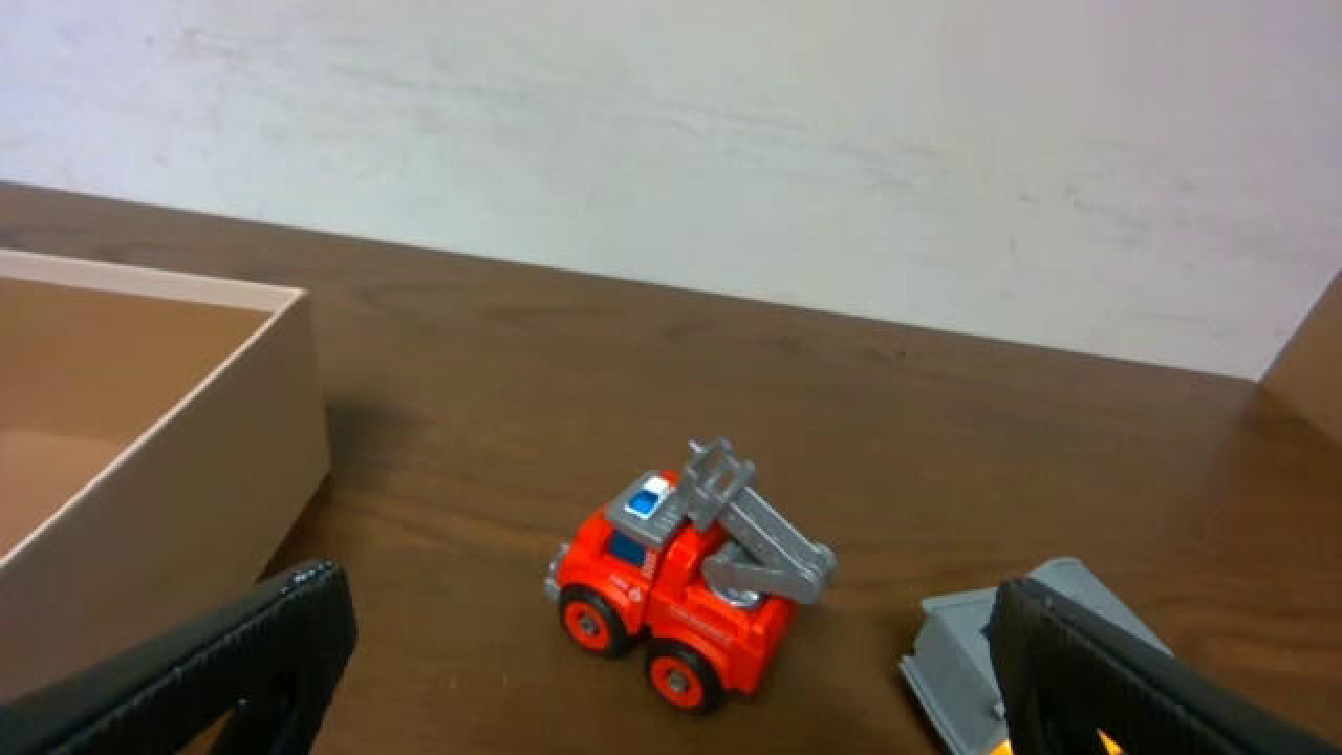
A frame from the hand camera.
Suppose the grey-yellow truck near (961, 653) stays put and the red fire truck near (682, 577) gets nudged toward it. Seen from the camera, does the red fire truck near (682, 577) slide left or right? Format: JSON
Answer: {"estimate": "right"}
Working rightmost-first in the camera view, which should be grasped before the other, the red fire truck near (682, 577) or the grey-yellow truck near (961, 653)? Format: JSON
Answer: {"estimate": "the grey-yellow truck"}
